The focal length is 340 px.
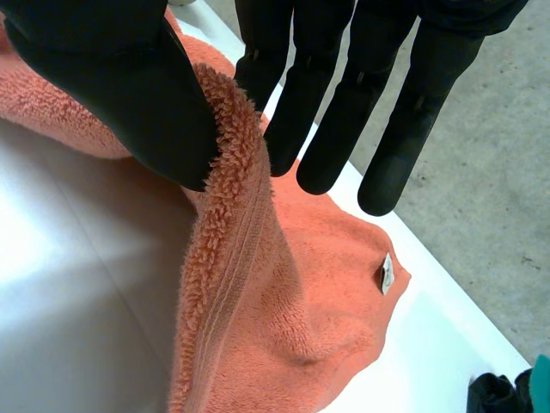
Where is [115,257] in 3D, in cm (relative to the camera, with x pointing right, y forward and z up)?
(-8.5, 18.4, -2.9)

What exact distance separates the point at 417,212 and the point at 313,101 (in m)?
0.53

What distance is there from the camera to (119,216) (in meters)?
0.20

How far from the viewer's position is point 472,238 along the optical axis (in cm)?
56.0

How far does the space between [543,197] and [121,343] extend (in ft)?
1.95

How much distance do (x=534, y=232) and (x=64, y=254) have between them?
24.14 inches

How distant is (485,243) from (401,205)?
0.14 m

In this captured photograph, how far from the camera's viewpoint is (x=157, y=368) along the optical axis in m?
0.16

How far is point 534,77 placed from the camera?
492 millimetres

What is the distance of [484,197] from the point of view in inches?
21.41

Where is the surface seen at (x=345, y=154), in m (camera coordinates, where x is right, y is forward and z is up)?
(0.029, 0.135, 0.020)

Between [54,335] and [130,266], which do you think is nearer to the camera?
[54,335]

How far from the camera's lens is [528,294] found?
0.53m

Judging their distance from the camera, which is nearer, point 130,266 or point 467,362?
point 130,266

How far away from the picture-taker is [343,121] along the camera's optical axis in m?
0.13

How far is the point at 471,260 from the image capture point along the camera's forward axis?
22.24 inches

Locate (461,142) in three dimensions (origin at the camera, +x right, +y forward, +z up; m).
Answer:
(0.310, 0.552, 0.100)

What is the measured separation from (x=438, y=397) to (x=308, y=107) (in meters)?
0.30

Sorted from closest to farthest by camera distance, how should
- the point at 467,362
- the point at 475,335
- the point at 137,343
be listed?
1. the point at 137,343
2. the point at 467,362
3. the point at 475,335

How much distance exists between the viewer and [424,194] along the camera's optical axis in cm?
59.3

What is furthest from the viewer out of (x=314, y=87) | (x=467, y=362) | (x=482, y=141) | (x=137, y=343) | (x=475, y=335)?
(x=482, y=141)

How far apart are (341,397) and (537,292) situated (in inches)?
18.58
